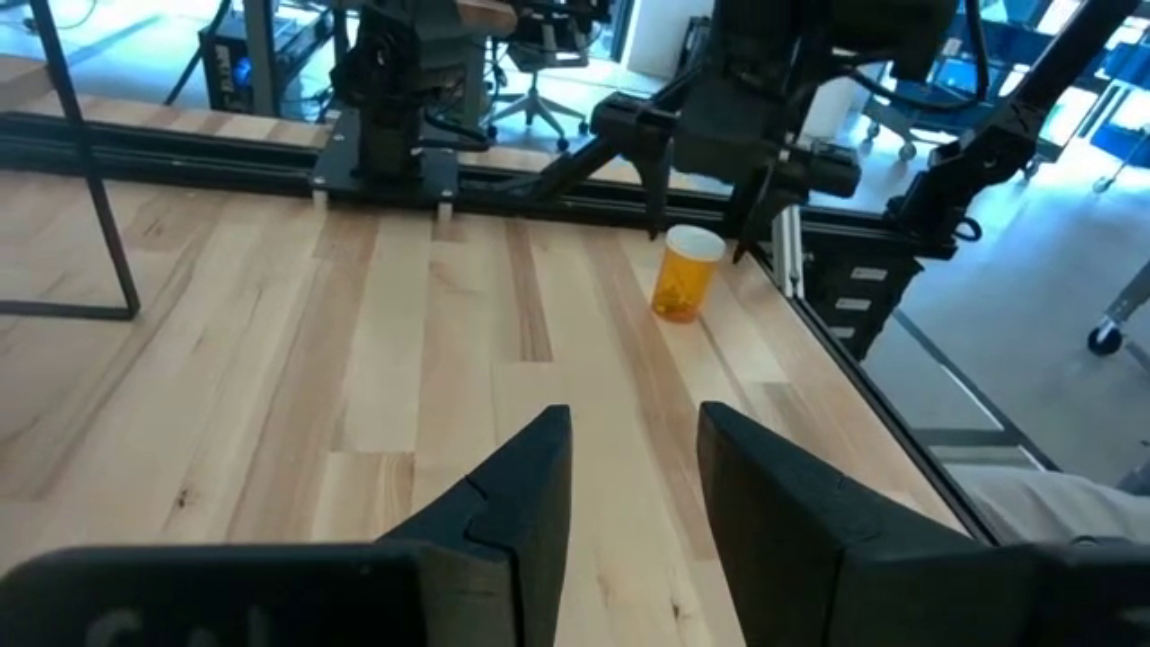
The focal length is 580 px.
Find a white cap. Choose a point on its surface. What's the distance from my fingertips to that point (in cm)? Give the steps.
Where the fingertips would meet: at (634, 431), depth: about 11.0 cm
White cap: at (692, 241), depth: about 44.3 cm
Ahead = object depth - fingertip depth = 44.3 - 11.0 = 33.3 cm
Right of the fingertips: about 7.5 cm
Down from the fingertips: about -8.6 cm
Total distance = sqrt(ahead^2 + right^2 + down^2) = sqrt(33.3^2 + 7.5^2 + (-8.6)^2) = 35.2 cm
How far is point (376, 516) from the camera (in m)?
0.276
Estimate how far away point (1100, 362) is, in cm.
243.2
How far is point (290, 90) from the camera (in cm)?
184.9
